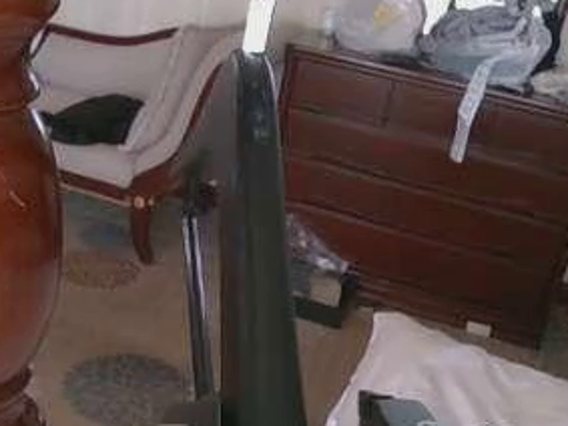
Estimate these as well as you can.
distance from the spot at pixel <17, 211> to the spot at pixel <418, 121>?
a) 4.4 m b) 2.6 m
b)
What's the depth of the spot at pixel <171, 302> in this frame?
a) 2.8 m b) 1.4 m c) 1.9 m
a)
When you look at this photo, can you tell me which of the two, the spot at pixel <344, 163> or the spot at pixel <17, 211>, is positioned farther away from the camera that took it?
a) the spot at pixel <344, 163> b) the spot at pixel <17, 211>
a)
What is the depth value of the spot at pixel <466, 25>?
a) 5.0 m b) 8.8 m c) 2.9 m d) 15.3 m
c)
